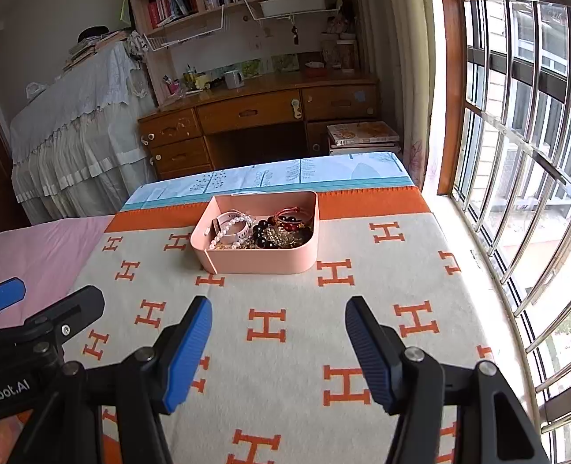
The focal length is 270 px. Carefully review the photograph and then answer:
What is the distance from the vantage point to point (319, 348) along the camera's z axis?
0.889ft

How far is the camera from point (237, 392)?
0.801 feet

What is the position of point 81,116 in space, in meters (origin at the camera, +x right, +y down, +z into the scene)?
(-1.187, -0.674, 1.130)

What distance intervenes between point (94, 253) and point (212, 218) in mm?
296

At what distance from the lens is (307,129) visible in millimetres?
1165

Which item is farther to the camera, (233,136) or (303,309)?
(233,136)

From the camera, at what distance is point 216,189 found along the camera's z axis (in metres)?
0.564

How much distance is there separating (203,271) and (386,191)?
0.340 m

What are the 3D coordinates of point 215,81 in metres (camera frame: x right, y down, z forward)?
(-0.412, -0.892, 1.385)

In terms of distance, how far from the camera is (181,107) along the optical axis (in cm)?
112.3

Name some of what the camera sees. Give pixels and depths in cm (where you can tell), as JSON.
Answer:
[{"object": "barred window", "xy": [542, 147]}, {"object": "pink sheet", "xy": [39, 248]}, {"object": "tray", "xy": [259, 261], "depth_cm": 34.8}]

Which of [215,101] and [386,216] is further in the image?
[215,101]

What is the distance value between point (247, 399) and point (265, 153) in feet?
4.731

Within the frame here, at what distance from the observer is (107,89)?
1.081m

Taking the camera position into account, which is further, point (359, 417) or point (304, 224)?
point (304, 224)

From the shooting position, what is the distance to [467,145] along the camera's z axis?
2.688 feet

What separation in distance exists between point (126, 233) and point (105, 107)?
1116mm

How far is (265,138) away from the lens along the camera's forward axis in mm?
1479
